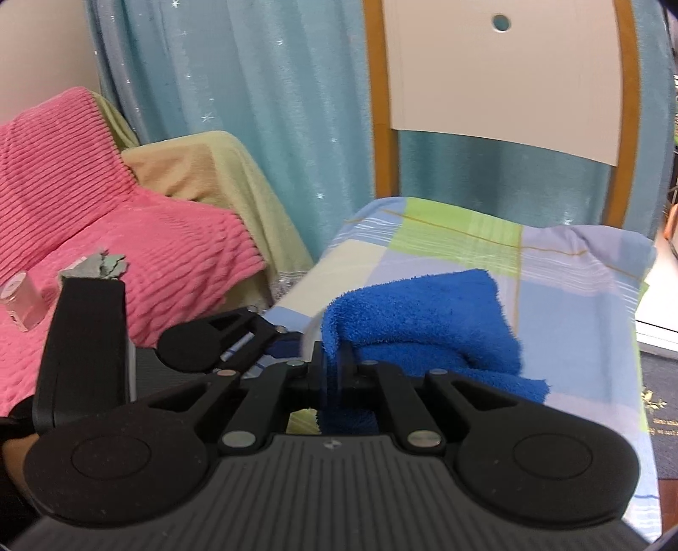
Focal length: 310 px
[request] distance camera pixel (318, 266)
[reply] Estimated at 407 mm.
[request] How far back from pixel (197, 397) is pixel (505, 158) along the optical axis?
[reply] Pixel (505, 158) is farther by 373 mm.
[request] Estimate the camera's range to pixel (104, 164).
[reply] 764 mm, roughly.
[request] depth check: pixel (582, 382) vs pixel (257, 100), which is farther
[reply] Pixel (257, 100) sits farther back.
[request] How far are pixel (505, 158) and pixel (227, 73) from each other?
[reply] Somewhere around 662 mm.
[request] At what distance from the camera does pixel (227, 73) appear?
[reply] 646 mm, roughly.
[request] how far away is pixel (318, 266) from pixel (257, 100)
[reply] My estimate is 480 mm.
